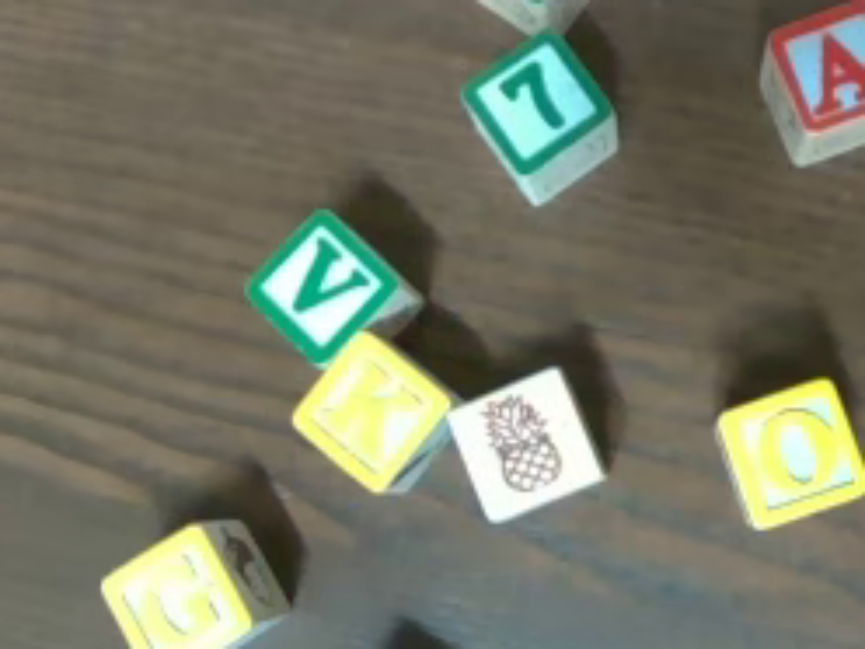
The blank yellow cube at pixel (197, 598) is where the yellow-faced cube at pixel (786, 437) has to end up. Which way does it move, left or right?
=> Left
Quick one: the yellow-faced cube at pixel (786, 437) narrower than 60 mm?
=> Yep
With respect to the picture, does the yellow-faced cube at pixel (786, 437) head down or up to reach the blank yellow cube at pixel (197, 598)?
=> Down
